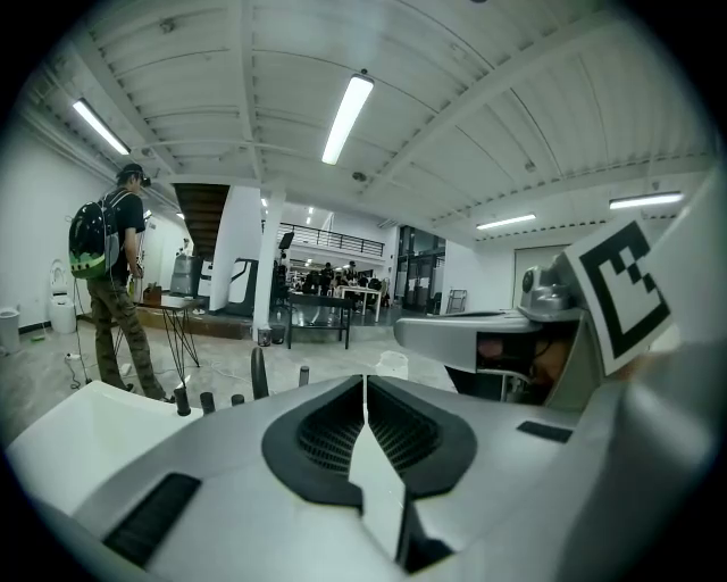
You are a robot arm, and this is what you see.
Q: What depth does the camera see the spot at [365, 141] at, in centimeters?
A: 176.7 centimeters.
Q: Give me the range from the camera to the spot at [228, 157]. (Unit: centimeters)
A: 190.1 centimeters.
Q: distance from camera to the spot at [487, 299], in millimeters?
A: 4211 millimeters.
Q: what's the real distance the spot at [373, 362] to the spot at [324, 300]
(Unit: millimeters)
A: 1203 millimeters.
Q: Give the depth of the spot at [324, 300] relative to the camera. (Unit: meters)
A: 2.661 meters.
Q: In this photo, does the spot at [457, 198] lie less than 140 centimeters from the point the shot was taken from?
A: No.
